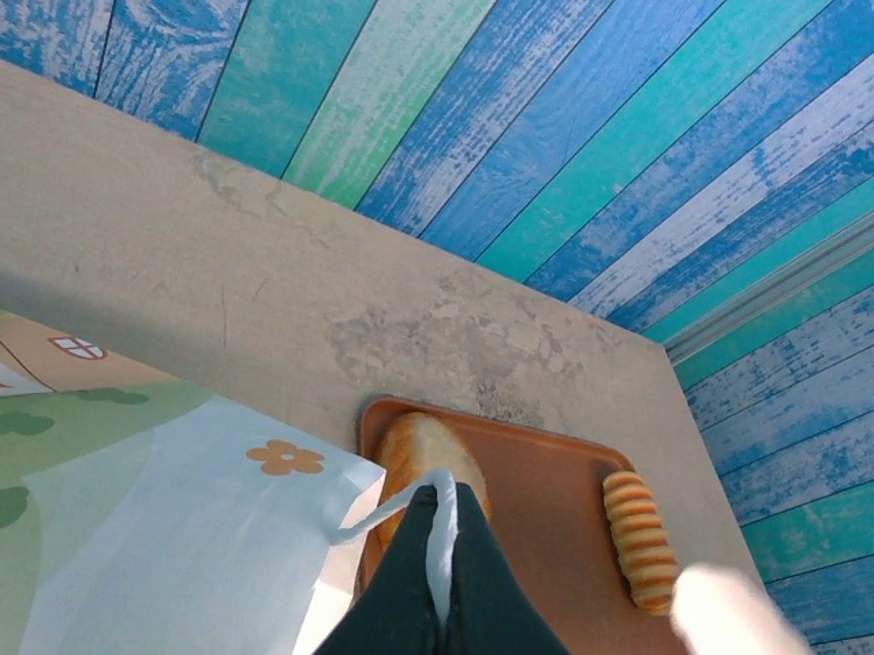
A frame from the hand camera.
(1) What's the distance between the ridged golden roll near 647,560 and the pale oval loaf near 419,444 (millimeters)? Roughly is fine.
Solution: 288
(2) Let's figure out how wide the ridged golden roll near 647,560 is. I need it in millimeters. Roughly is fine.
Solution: 55
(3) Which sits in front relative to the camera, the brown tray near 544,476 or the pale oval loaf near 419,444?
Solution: pale oval loaf
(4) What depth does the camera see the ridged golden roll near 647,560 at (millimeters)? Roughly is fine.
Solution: 535
